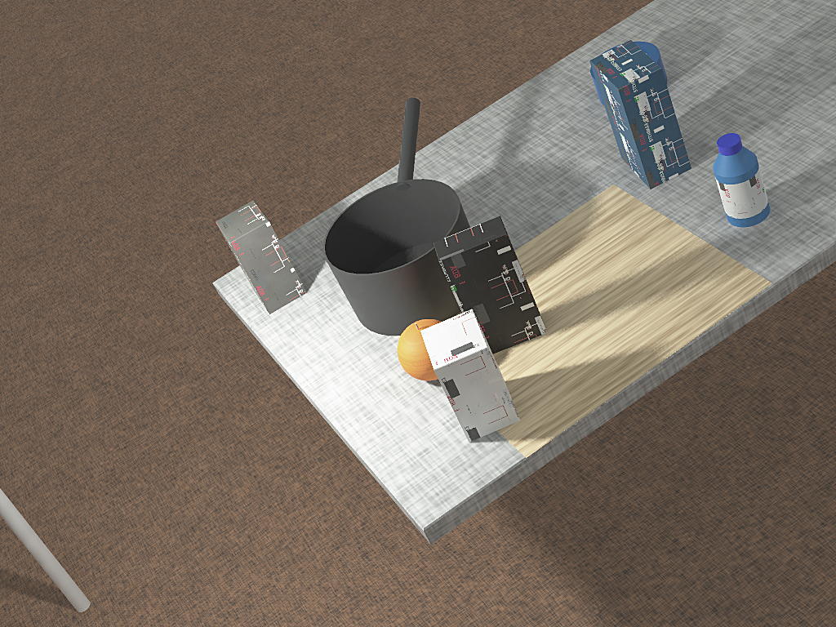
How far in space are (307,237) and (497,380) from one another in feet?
2.000

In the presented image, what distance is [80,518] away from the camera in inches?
115.64

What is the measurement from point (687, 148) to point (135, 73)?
2605 millimetres

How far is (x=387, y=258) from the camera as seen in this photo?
215.2cm

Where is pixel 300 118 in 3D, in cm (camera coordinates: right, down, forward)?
(-30.4, -50.1, 381.4)

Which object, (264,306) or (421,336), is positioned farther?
(264,306)

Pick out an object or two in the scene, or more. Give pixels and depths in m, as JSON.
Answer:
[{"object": "pot", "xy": [394, 242], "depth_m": 2.144}, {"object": "box", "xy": [469, 375], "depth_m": 1.755}]

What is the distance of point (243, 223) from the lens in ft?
6.907

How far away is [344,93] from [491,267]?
2.074 metres

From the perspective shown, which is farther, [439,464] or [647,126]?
[647,126]

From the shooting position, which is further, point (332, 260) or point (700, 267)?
point (332, 260)

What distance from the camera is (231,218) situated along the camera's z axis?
83.73 inches

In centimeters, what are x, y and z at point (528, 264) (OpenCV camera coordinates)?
(15.2, -6.7, 203.5)

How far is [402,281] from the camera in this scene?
1.950 m

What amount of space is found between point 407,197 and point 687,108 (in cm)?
43.9

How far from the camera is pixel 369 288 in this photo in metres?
1.967

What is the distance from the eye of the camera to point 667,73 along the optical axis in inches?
89.17

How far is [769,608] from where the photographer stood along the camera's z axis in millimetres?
2214
